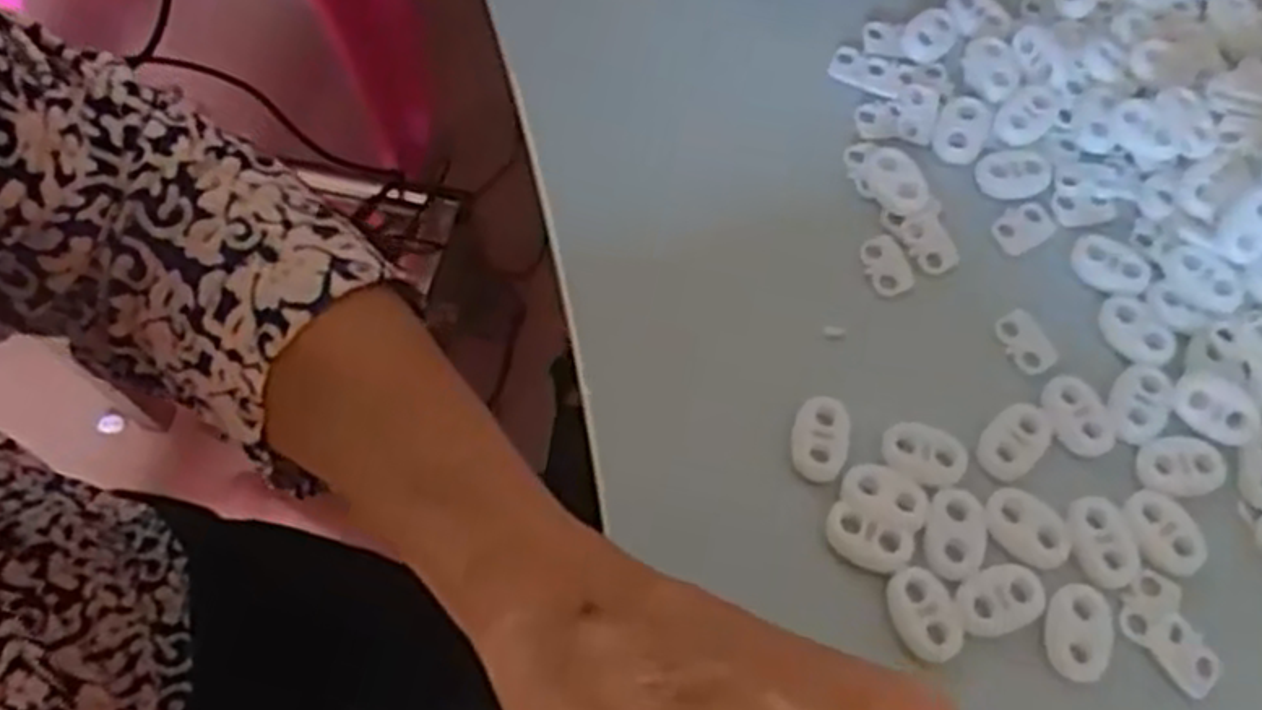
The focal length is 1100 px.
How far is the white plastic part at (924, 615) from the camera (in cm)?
26.6
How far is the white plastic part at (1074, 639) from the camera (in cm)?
26.4
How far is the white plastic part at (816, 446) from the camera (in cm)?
28.7
